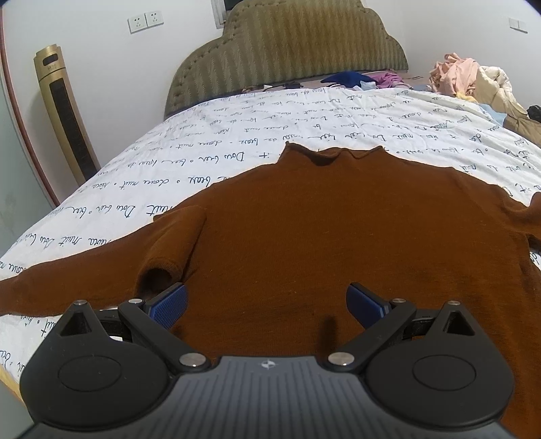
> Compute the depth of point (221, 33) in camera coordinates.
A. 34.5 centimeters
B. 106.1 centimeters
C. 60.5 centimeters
B
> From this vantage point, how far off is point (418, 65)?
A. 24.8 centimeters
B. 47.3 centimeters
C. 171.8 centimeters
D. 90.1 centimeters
C
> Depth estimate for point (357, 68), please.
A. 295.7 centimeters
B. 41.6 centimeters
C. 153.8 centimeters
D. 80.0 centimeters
C
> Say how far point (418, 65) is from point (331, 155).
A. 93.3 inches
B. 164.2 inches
A
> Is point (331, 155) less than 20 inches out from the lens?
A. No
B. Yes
B
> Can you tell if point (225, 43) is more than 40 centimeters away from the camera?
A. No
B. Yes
B
